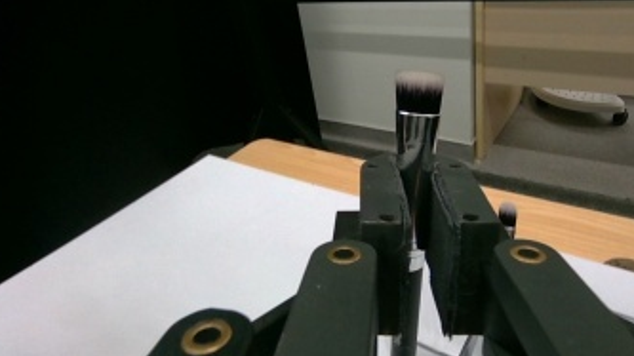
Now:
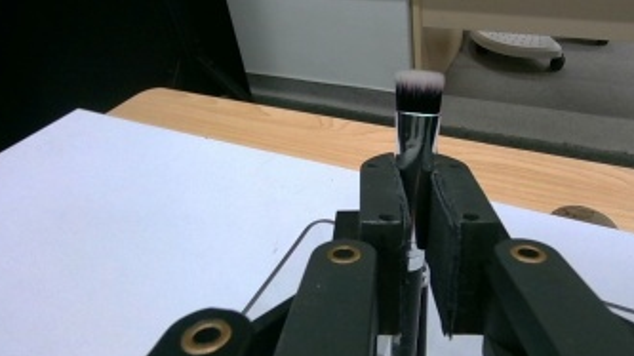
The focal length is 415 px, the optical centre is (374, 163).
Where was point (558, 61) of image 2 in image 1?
[621, 116]
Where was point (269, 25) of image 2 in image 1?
[342, 78]
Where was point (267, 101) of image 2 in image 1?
[335, 146]
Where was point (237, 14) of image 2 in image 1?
[314, 67]
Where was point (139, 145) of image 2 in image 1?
[261, 187]
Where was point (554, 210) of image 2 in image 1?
[607, 261]
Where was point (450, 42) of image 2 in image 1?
[510, 97]
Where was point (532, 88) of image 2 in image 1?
[593, 142]
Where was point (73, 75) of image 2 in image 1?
[177, 119]
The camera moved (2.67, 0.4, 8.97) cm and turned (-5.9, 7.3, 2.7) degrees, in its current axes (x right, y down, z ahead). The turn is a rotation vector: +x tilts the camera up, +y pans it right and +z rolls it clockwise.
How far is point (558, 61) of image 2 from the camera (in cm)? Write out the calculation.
In image 1: (621, 116)
Lens distortion: small
Corrected for the turn = (621, 116) rotated by (5.9, -7.3, -2.7) degrees = (554, 67)
Disparity in y = 67 - 61 = 6 px, too small to triangulate
Depth by eye: about 169.1 cm
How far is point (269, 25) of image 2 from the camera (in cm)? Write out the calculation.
In image 1: (342, 78)
Lens distortion: small
Corrected for the turn = (342, 78) rotated by (5.9, -7.3, -2.7) degrees = (281, 33)
Disparity in x = 281 - 269 = 12 px
Pixels from centre = 281 - 374 = -93 px
Depth = (focal length * move right - pixels from centre * move ahead) / disparity = (415 * 2.67 - (-93) * 8.97) / 12 = (1108.05 - (-834.21)) / 12 = 1942.26 / 12 = 161.9 cm
